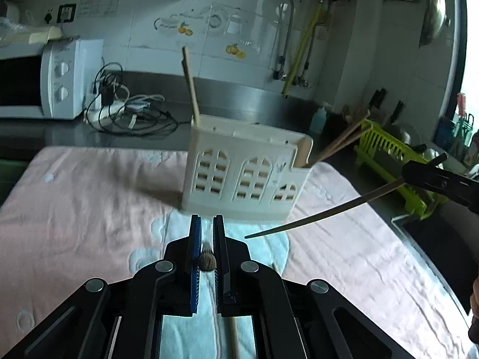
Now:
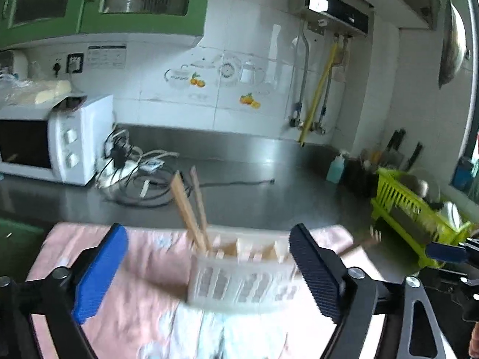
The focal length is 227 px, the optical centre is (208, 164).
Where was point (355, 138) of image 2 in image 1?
[337, 93]
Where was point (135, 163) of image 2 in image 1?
[122, 102]
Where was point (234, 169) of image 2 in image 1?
[218, 113]
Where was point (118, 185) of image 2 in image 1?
[105, 120]
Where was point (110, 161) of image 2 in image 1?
[98, 95]
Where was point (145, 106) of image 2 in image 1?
[133, 52]
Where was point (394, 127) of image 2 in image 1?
[375, 86]
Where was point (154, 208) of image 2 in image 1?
[142, 137]
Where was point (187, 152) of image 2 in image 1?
[173, 97]
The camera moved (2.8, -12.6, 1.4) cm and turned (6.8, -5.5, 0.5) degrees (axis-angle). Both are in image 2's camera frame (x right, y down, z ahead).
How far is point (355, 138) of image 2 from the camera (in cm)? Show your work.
Match in image 1: (337, 93)
Lens distortion: too large to triangulate
Depth by eye ≈ 92.1 cm
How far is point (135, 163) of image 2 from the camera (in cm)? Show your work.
Match in image 1: (122, 102)
Lens distortion: too large to triangulate
Depth by eye ≈ 80.0 cm
